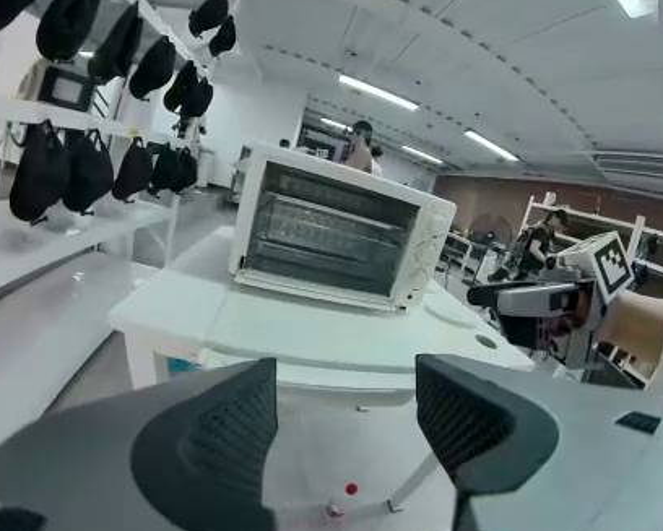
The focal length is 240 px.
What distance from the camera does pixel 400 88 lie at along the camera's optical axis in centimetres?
320.0

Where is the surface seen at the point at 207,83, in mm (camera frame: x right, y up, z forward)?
(-717, 1002, 1084)

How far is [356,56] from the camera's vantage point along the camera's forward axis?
266.5cm

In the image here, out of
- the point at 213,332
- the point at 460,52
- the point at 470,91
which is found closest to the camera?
the point at 213,332

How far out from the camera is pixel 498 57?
167.1 centimetres

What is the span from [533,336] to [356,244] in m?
0.361

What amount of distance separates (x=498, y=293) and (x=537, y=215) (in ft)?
15.582

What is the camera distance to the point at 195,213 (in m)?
3.574

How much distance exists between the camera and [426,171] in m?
4.852

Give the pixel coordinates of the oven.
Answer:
(333, 228)

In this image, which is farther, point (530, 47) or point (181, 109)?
point (530, 47)

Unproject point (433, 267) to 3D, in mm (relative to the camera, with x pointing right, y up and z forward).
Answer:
(223, -6, 514)

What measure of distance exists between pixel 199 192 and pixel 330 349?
4574 mm

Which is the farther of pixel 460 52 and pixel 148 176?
pixel 460 52

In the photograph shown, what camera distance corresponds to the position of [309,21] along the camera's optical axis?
6.904 feet

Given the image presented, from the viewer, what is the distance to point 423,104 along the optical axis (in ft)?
11.502

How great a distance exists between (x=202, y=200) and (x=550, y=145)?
590.3cm

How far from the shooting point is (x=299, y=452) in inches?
33.86
